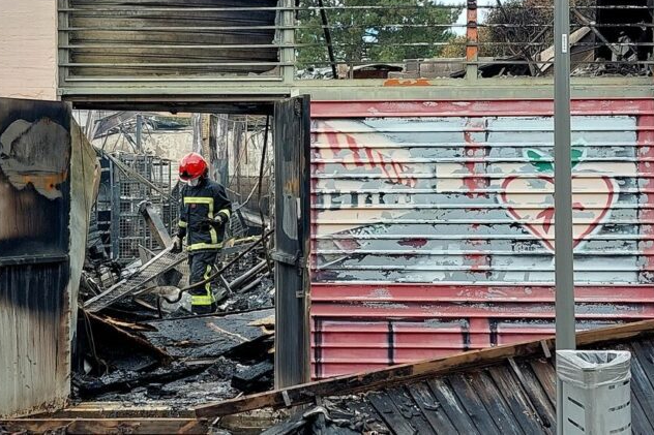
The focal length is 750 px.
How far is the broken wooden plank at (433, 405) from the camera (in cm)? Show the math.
Edges: (417, 385), (446, 434)
Real size ~ 34.9 cm
Size in the image = sqrt((446 - 417)**2 + (434 - 385)**2) = 57 px
Depth = focal length * real size / size in the image = 750 * 34.9 / 57 = 459.2 cm
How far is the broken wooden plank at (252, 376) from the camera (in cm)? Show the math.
Edges: (231, 385), (273, 371)
Real size ~ 38.2 cm
Size in the image = sqrt((273 - 231)**2 + (385 - 371)**2) = 44 px
Depth = focal length * real size / size in the image = 750 * 38.2 / 44 = 651.1 cm
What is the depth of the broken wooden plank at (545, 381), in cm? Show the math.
Edges: (533, 359), (555, 403)
Real size ~ 31.3 cm
Size in the image = sqrt((555 - 533)**2 + (403 - 359)**2) = 49 px
Depth = focal length * real size / size in the image = 750 * 31.3 / 49 = 479.1 cm
